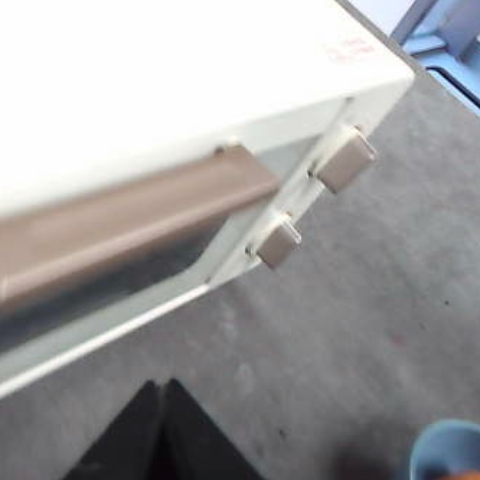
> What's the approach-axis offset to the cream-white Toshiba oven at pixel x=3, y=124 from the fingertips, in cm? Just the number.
10.1
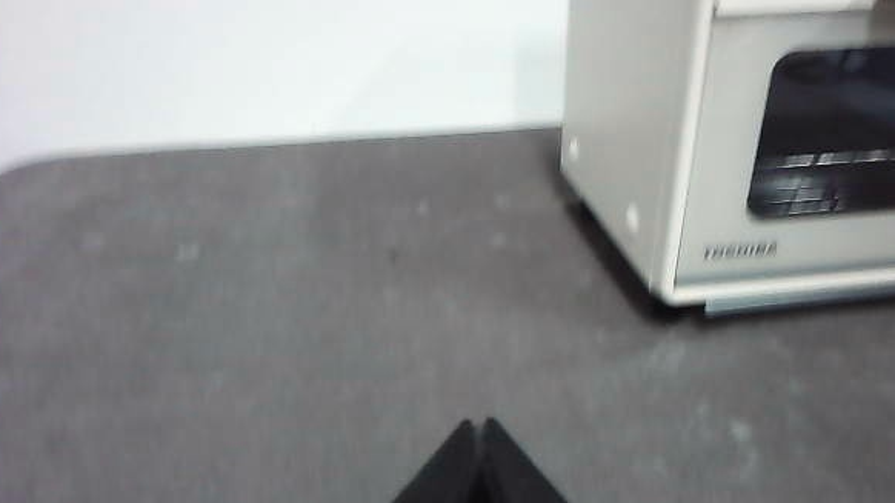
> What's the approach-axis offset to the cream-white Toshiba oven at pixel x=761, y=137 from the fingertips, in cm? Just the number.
23.5
